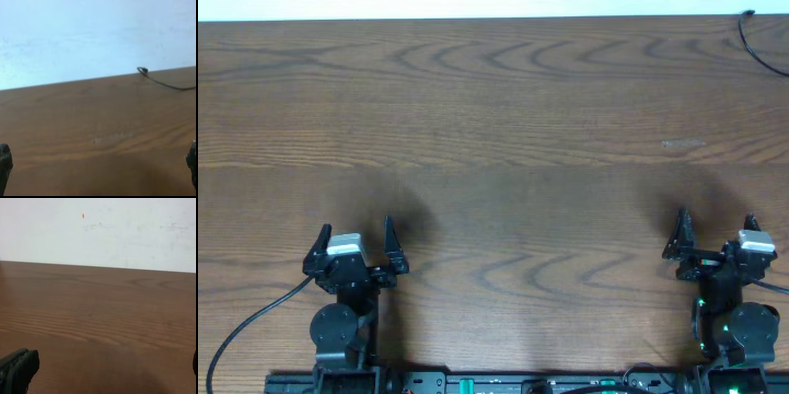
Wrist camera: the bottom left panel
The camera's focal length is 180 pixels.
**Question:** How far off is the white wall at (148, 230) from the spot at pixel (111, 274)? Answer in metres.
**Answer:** 0.178 m

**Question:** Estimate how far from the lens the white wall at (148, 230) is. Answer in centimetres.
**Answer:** 53.3 cm

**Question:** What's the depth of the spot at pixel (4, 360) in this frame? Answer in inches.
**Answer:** 3.1 in

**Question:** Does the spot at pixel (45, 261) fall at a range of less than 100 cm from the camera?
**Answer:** yes

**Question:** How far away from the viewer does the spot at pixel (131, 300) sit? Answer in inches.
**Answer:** 17.5 in

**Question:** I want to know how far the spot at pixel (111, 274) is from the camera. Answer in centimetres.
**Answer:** 57.8 cm

